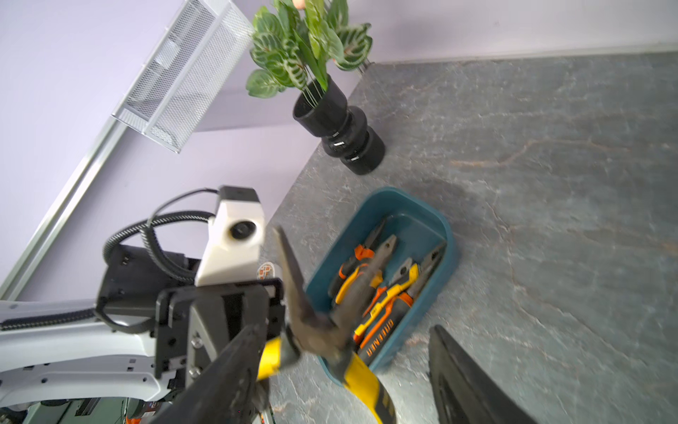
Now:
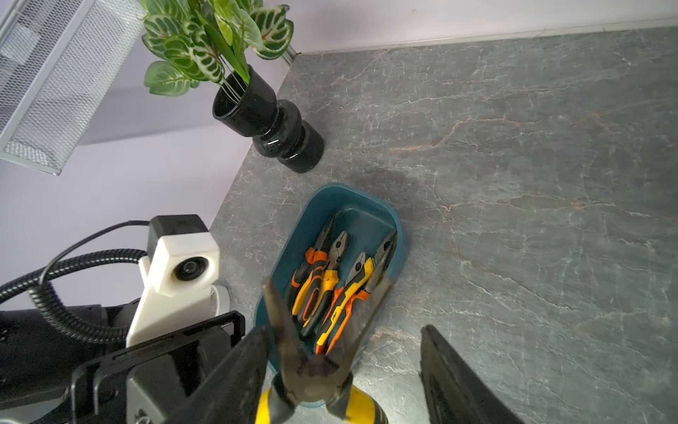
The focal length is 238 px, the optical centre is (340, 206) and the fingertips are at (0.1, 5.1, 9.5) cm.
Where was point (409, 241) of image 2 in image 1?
[459, 256]
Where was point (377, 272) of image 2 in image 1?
[421, 279]
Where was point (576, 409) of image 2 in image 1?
out of view
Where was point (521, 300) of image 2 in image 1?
[581, 341]
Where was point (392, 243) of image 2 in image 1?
[440, 254]
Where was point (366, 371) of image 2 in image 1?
[397, 372]
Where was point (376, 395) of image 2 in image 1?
[405, 398]
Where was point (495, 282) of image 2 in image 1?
[552, 315]
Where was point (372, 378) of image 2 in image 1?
[403, 380]
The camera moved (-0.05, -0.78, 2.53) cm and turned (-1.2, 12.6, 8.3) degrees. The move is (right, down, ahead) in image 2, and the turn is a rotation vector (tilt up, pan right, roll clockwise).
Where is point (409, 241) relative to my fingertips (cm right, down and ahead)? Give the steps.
Same point in image 1: (459, 256)
Lens distortion: small
Without the rotation = (459, 256) rotated by (1.2, -12.6, -8.3) degrees = (404, 234)
Shift in y = 234 - 241 = -7 px, too small to triangulate
Depth ~ 32.9 cm
Right of the camera ~ 9.5 cm
Down from the camera ~ 4.6 cm
From the fingertips = (right, down, depth) - fingertips = (9.5, 4.6, 32.9) - (0.1, 5.1, 9.5) = (9.4, -0.5, 23.4) cm
Between the fingers? no
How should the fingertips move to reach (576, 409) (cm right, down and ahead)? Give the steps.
Same point in image 1: out of view, so can't triangulate
Depth ~ 20.7 cm
Right of the camera ~ 20.6 cm
Down from the camera ~ 16.6 cm
From the fingertips = (right, down, depth) - fingertips = (20.6, 16.6, 20.7) - (0.1, 5.1, 9.5) = (20.5, 11.5, 11.2) cm
Between the fingers? no
